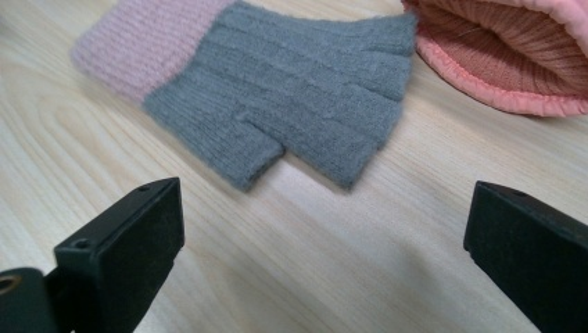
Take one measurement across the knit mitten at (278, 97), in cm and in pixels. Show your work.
Real size ≈ 14.3 cm
Endpoints: (109, 85), (399, 107)
Size in pixels = √((399 − 109)² + (107 − 85)²) = 291 px
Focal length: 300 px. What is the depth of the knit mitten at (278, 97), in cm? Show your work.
Depth = focal length × real size / size in pixels = 300 × 14.3 / 291 = 14.7 cm
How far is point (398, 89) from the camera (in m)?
0.141
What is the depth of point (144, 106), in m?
0.141
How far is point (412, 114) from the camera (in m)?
0.144
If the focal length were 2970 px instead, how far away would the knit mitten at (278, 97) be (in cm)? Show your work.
Depth = focal length × real size / size in pixels = 2970 × 14.3 / 291 = 145.9 cm
